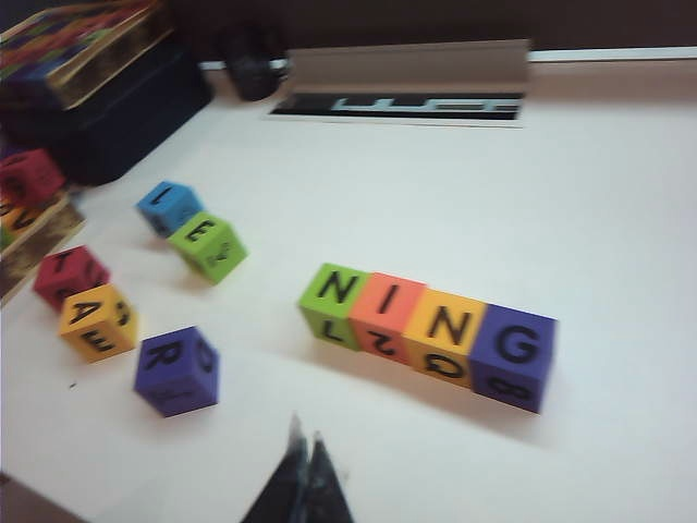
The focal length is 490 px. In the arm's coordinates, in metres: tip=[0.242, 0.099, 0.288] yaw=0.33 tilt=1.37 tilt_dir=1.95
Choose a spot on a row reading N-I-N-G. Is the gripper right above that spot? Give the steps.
Row reading N-I-N-G: at (428, 320)
Spot straight below the gripper: below the image
Offset right in the image ≈ 0.012 m
Offset up in the image ≈ 0.200 m
Image right, in the arm's axes = (cos(yaw), sin(yaw)) = (cos(0.33), sin(0.33)) = (0.946, 0.324)
Image up, in the arm's axes = (-sin(yaw), cos(yaw)) = (-0.324, 0.946)
Move = offset right × image right + offset up × image up = 0.012 × (0.946, 0.324) + 0.200 × (-0.324, 0.946) = (-0.053, 0.193) m
Goal = tip + move = (0.242, 0.099) + (-0.053, 0.193) = (0.189, 0.292) m
Length of the move = √((-0.053)² + 0.193²) = 0.200 m
Lined up (within 0.02 m)? 0.200 ≥ 0.02, so no
